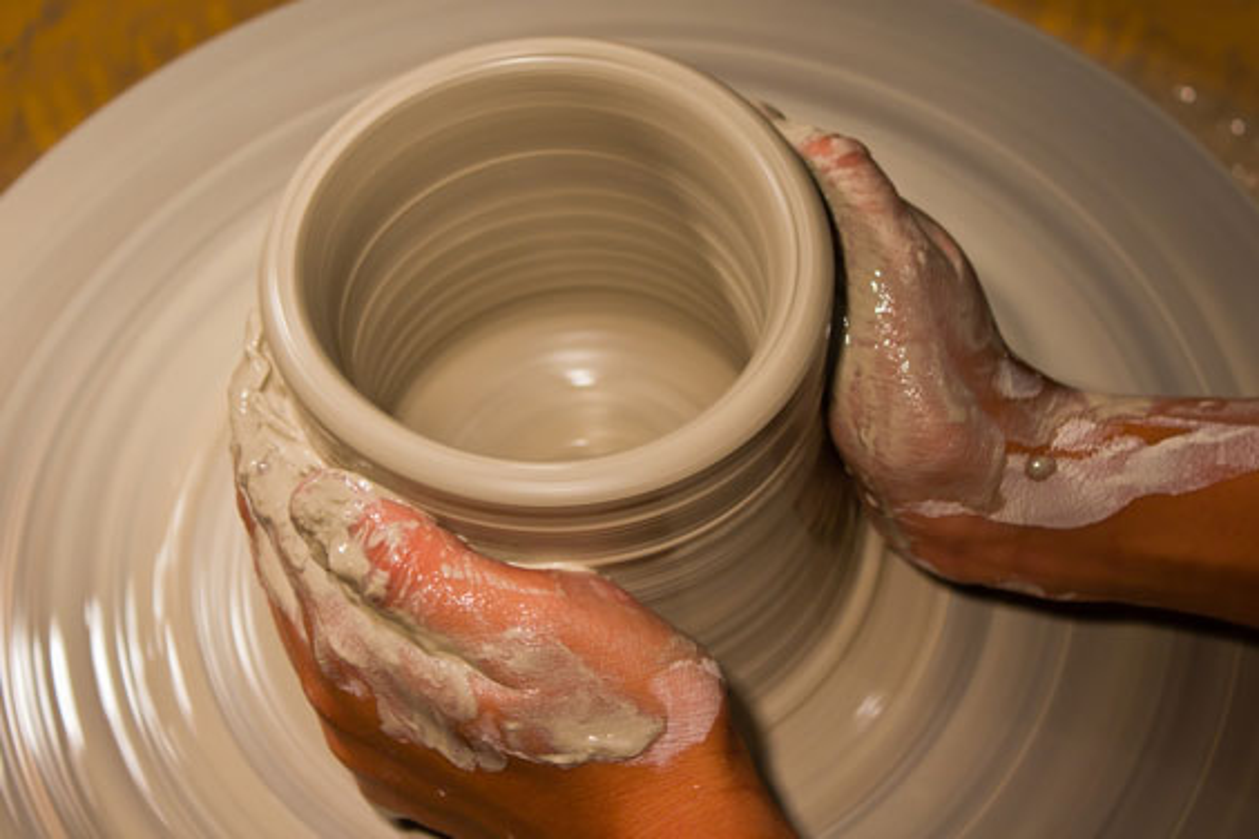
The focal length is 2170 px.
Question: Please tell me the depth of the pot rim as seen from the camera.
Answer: Approx. 20.6 in.

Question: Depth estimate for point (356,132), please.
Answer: Approx. 22.8 in.

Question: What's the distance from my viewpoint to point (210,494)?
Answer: Approx. 25.9 in.

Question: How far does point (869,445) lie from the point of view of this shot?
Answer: Approx. 23.7 in.

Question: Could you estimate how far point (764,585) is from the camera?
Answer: Approx. 23.1 in.

